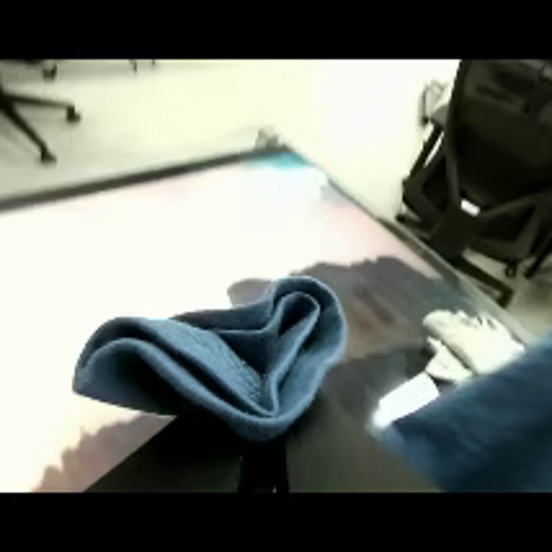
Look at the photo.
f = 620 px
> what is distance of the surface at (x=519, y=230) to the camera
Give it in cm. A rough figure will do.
203
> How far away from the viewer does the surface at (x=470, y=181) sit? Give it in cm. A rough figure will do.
206
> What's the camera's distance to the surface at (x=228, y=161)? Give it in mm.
1370
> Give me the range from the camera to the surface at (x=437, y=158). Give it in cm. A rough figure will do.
207
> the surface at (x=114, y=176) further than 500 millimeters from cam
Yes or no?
Yes
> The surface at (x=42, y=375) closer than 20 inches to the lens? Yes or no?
No
